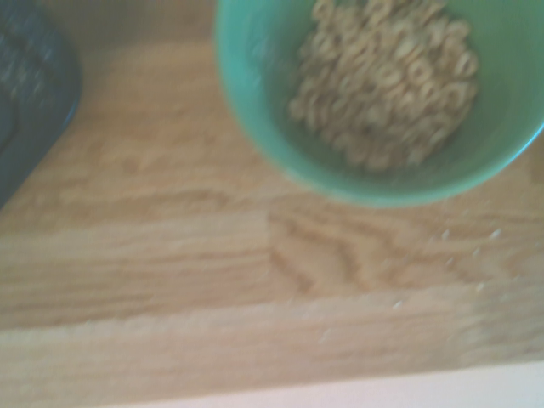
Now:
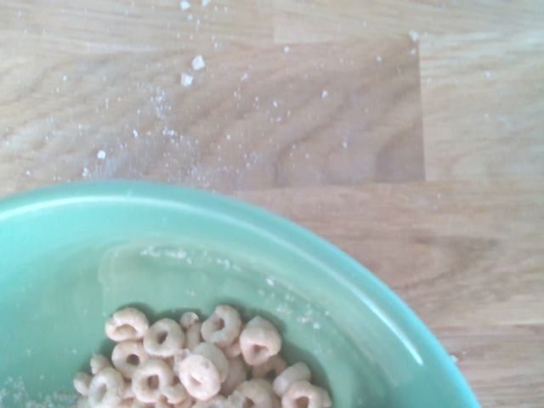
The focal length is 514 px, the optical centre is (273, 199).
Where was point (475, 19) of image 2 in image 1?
out of view
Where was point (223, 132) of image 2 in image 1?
out of view
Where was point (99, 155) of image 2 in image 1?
out of view
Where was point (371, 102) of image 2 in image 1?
out of view
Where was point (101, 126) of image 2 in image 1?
out of view
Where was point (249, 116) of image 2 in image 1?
out of view
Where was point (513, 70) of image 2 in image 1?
out of view
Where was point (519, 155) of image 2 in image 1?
out of view
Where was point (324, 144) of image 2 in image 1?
out of view
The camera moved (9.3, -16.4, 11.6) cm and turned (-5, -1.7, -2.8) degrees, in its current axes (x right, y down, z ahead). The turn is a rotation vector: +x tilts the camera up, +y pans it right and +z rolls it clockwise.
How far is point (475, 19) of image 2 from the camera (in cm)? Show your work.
Match in image 1: out of view, so can't triangulate
Depth ≈ 17.9 cm
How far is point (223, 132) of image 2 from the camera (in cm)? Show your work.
Match in image 1: out of view, so can't triangulate
Depth ≈ 18.1 cm
